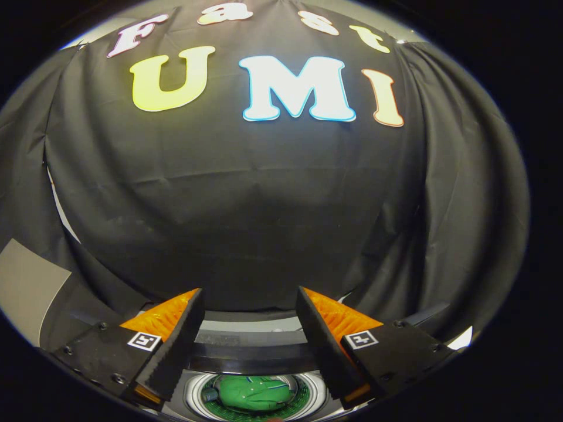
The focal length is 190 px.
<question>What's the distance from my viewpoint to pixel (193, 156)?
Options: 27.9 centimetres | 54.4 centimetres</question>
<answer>54.4 centimetres</answer>
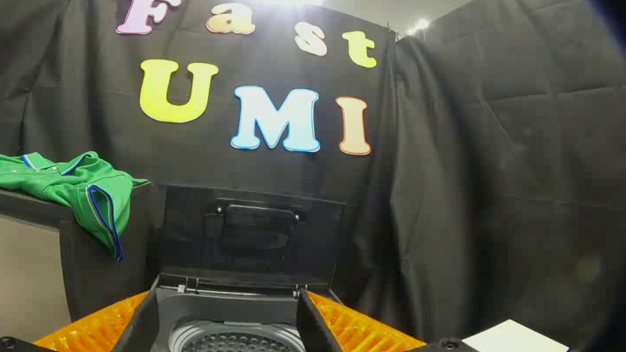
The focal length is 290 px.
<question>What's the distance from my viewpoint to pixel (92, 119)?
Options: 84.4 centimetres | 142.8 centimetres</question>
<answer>84.4 centimetres</answer>
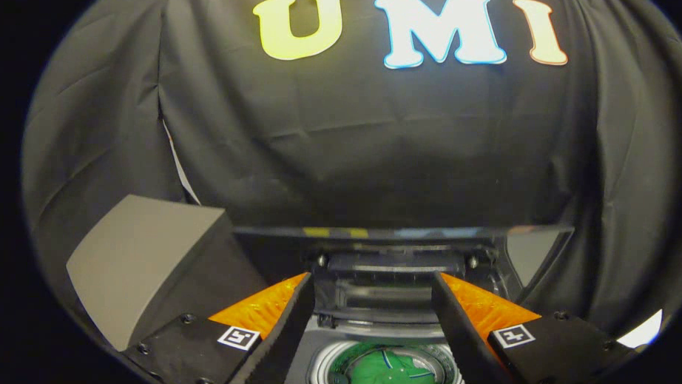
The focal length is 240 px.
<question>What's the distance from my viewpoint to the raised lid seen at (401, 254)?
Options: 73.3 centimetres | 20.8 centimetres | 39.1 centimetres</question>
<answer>20.8 centimetres</answer>
